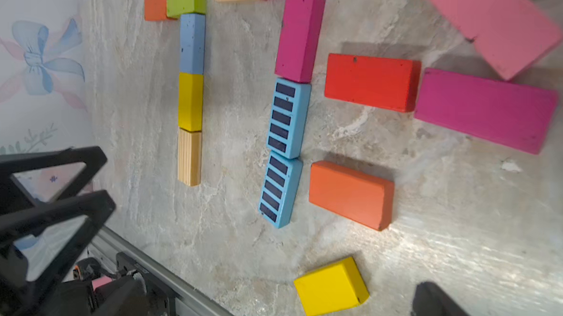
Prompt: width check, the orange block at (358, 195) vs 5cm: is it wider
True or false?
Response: False

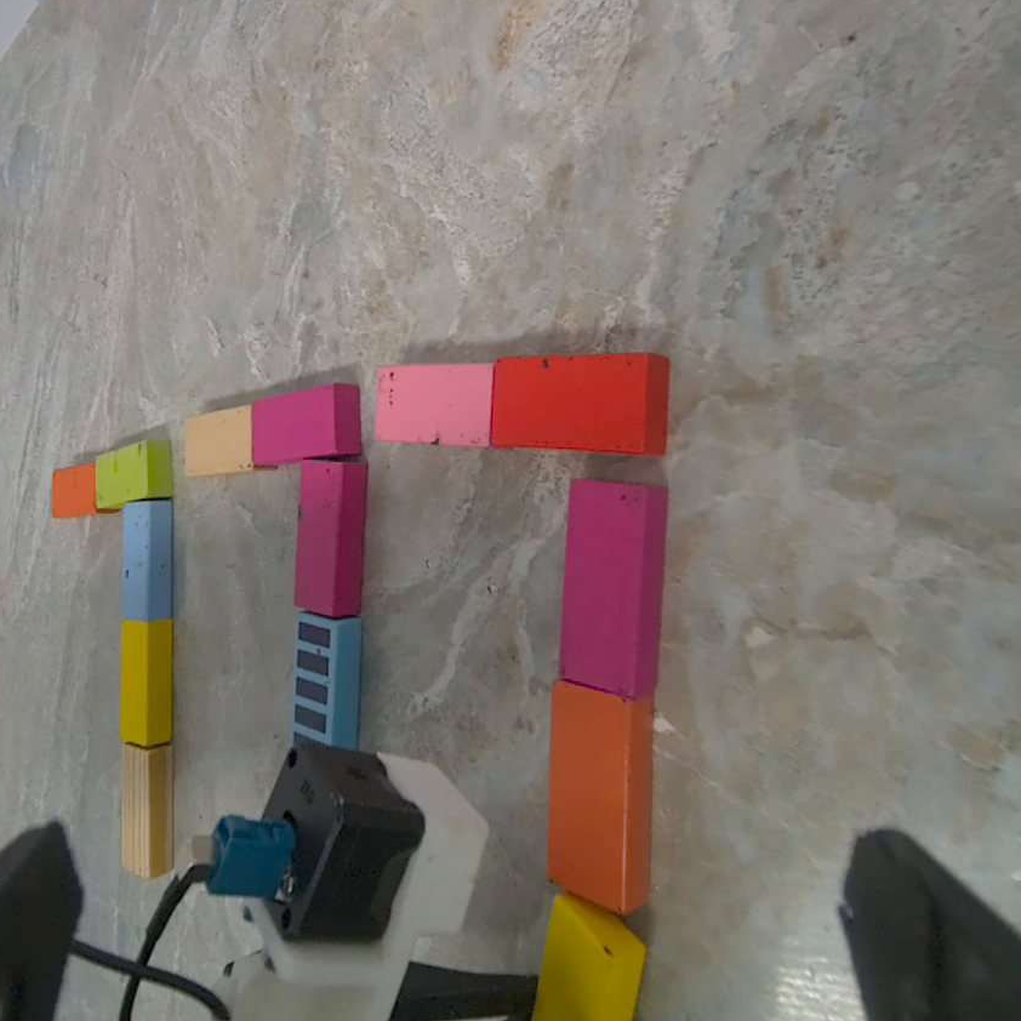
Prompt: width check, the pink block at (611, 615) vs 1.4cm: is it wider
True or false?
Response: True

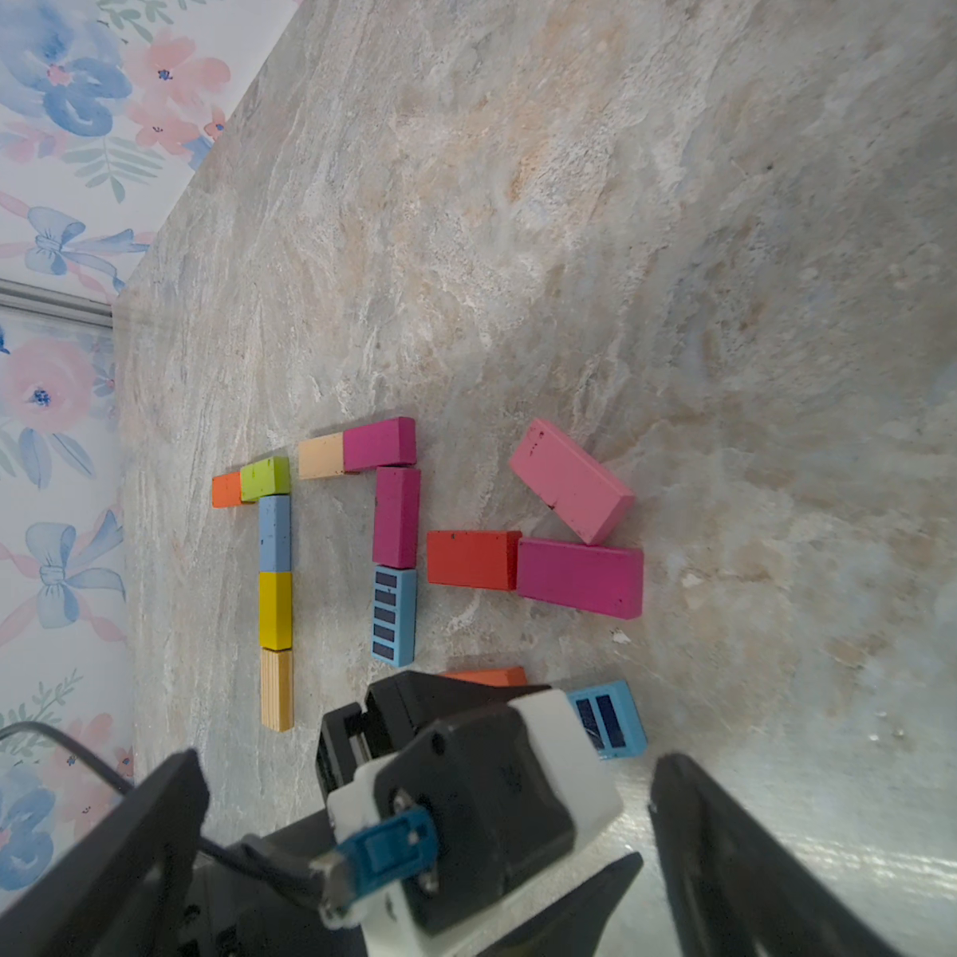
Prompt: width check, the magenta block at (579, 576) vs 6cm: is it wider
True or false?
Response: False

